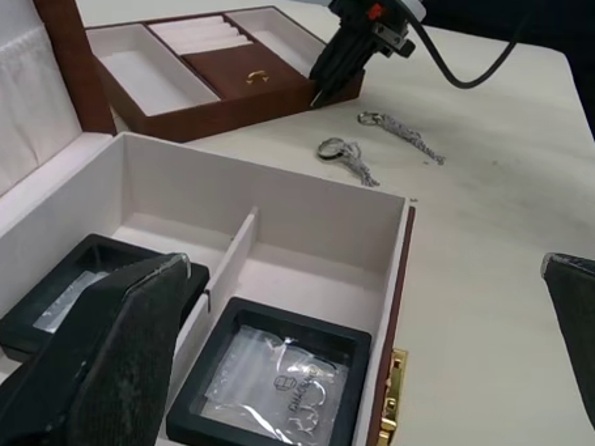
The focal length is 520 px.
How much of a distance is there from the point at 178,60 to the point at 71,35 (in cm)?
17.6

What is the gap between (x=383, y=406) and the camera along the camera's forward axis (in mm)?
176

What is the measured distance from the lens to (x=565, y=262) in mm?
88

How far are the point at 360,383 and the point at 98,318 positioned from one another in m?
0.161

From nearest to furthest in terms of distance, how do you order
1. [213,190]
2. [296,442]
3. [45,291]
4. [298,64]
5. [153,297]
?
[153,297] < [296,442] < [45,291] < [213,190] < [298,64]

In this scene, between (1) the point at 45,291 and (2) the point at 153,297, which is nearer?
(2) the point at 153,297

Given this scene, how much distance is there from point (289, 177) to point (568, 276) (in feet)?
0.631

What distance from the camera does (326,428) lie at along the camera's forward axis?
20.4 centimetres

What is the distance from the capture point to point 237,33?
51.6 cm

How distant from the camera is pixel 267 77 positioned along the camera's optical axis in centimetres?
42.9

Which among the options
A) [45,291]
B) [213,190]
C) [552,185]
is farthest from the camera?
[552,185]

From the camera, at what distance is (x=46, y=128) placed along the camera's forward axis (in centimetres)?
26.5

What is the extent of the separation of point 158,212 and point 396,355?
0.557ft

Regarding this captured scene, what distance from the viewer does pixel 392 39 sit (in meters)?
0.406

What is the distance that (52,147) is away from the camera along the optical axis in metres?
0.270

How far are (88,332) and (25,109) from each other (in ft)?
0.731

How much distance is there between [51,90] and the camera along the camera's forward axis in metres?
0.266

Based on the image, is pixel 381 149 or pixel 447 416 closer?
pixel 447 416

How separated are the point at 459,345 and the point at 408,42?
0.857ft

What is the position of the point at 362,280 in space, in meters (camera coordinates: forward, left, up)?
(0.282, -0.036, -0.031)

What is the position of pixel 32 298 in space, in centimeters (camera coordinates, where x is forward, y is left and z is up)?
(23.3, 11.8, -3.4)

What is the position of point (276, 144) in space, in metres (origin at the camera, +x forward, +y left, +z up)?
(0.404, 0.016, 0.061)

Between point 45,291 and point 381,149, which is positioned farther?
point 381,149
